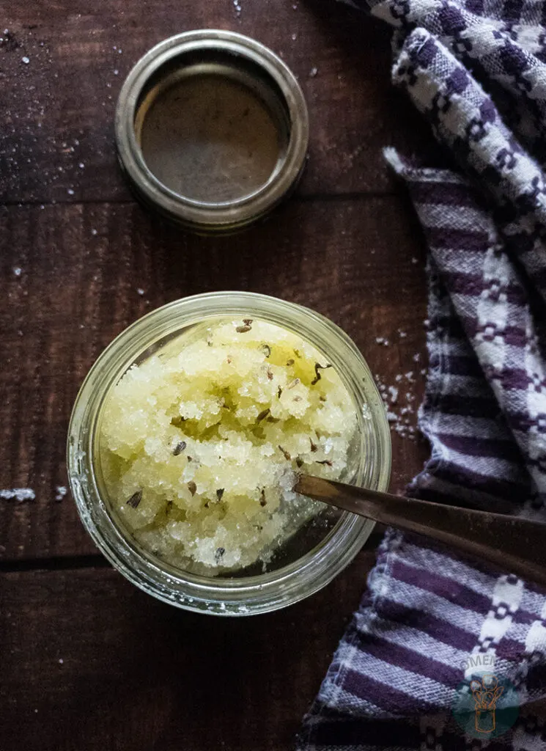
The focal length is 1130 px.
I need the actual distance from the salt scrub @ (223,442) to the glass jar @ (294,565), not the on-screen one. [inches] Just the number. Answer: 1.7
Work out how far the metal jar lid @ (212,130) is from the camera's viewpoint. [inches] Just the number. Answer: 14.4
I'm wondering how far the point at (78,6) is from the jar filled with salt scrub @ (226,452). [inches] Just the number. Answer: 6.3
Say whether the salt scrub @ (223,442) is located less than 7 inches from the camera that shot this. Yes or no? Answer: No.
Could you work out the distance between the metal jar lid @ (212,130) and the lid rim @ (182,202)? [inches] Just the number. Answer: 1.2
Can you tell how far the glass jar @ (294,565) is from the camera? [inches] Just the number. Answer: 12.6
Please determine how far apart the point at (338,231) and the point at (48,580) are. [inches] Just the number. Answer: 5.7
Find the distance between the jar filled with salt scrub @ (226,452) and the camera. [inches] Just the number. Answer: 11.9
